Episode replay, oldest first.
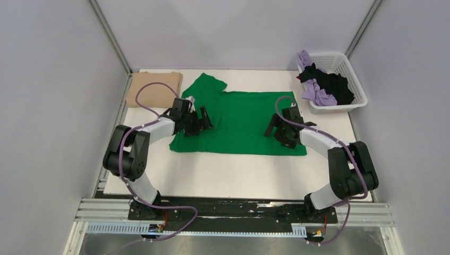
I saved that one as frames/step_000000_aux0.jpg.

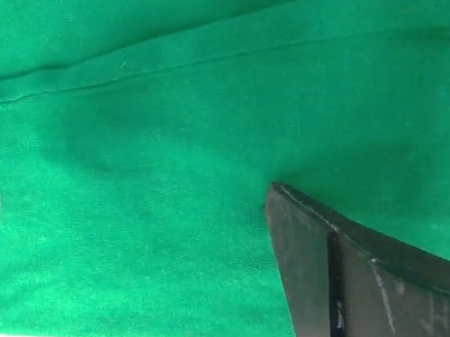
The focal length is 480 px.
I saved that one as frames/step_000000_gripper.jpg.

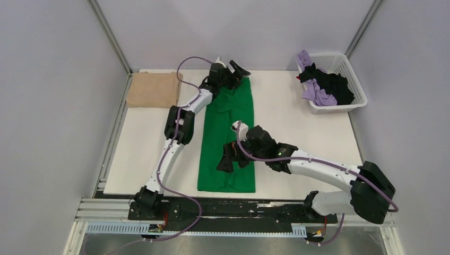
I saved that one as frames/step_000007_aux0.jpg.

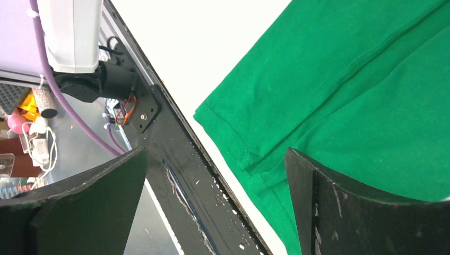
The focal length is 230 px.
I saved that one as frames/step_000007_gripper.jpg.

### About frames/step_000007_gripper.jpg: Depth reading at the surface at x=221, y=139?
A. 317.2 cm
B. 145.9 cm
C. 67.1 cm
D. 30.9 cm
D.

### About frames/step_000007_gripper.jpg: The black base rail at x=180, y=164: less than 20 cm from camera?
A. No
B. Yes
A.

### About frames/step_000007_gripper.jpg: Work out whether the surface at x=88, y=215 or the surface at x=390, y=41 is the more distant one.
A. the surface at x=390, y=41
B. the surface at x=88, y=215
A.

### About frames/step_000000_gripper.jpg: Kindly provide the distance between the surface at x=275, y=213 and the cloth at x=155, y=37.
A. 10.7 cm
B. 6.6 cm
B.

